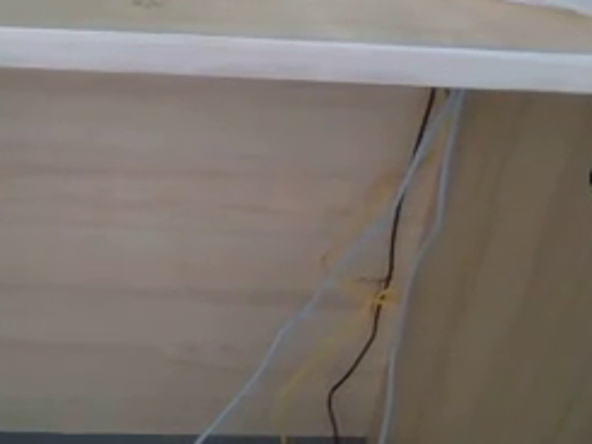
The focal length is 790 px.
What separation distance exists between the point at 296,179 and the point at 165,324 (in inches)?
12.24

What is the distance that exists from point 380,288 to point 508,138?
1.131 ft

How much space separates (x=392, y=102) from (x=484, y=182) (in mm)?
147

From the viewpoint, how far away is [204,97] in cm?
87.5

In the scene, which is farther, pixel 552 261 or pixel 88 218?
pixel 88 218

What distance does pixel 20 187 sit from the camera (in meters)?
0.933

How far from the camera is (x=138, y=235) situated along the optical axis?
3.281 feet

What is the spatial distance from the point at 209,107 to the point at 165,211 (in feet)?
0.531

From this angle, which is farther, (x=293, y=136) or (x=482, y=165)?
(x=293, y=136)

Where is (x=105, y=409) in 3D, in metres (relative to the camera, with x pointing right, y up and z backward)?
(-0.302, -0.295, -1.233)

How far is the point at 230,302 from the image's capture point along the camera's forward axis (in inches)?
42.78

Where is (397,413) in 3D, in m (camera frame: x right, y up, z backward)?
(0.136, -0.265, -1.115)

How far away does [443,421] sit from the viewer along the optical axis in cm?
93.8

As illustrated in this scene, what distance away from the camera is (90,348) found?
1.139 metres

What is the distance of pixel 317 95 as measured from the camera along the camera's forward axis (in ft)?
2.915

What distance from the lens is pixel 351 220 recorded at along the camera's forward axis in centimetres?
100.1

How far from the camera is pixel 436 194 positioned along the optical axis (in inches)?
37.43

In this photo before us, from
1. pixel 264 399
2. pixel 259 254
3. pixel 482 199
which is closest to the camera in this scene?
pixel 482 199

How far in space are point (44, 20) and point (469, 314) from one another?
25.50 inches

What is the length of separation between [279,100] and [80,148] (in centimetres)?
23.8

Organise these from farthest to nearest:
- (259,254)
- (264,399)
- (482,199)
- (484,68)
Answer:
1. (264,399)
2. (259,254)
3. (482,199)
4. (484,68)

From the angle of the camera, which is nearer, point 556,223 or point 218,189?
point 556,223

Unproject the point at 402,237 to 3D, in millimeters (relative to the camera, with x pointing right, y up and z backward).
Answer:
(129, -20, -1000)
